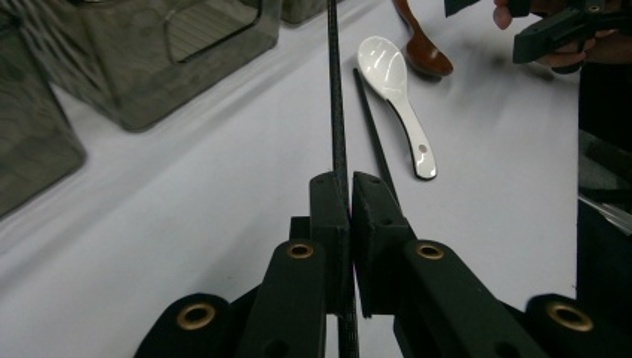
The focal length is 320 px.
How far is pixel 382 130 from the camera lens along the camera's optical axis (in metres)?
0.237

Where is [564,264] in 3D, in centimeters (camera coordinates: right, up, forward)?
(15.2, -5.3, 19.7)

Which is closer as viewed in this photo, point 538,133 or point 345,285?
point 345,285

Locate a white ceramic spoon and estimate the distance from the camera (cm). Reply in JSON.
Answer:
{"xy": [398, 93], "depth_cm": 25.1}

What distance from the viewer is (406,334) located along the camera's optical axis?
72 millimetres

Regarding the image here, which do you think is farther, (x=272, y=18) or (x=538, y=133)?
(x=538, y=133)

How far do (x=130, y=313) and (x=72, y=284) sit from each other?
29 mm

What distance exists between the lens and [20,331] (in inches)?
4.94

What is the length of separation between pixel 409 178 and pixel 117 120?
183mm

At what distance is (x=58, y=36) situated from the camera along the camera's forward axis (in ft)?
0.520

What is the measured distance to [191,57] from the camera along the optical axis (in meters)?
0.195

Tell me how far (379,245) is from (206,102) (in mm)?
182

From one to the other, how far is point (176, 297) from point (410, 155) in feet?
0.553

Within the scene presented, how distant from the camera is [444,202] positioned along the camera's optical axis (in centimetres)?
20.8

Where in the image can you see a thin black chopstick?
(334, 90)

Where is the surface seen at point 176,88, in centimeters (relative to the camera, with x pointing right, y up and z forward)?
(-8.6, 5.5, 19.8)

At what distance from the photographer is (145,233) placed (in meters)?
0.158

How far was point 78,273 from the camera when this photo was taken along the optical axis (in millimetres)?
142

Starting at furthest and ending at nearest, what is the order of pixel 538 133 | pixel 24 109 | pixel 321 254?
pixel 538 133
pixel 24 109
pixel 321 254
